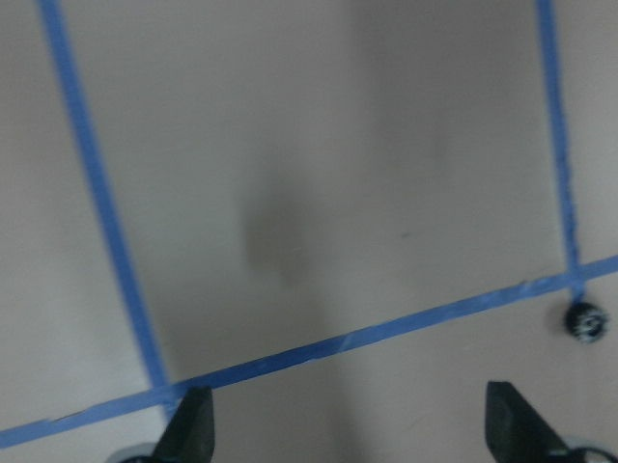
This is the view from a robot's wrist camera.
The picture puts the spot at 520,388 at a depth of 10.6 inches.
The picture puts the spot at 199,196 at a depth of 9.3 inches.
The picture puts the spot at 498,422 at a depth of 5.3 inches.
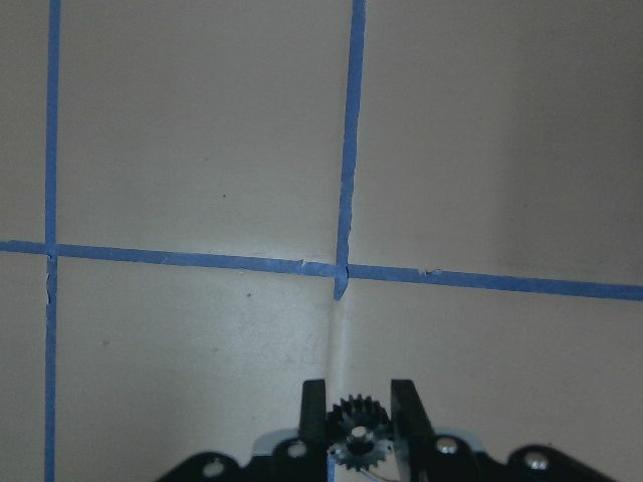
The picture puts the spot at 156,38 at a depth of 14.1 inches.
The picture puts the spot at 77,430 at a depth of 15.4 inches.
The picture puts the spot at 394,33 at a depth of 12.8 inches.
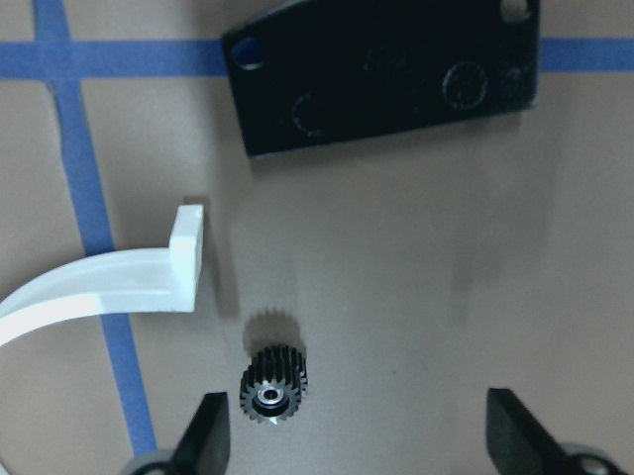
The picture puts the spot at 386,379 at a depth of 7.5 inches.
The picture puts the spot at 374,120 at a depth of 5.3 inches.
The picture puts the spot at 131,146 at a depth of 5.6 inches.
